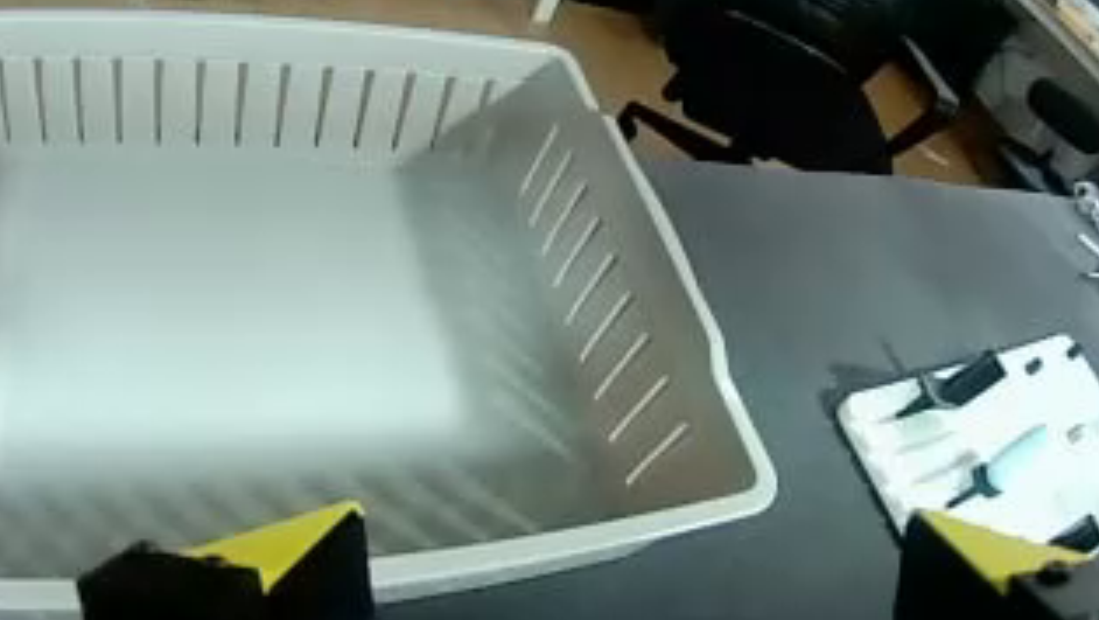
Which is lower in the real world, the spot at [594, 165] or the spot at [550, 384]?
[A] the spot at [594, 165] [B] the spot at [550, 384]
[B]
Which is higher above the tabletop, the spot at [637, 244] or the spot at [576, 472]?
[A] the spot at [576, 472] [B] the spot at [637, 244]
[B]
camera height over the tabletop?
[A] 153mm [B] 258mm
[B]
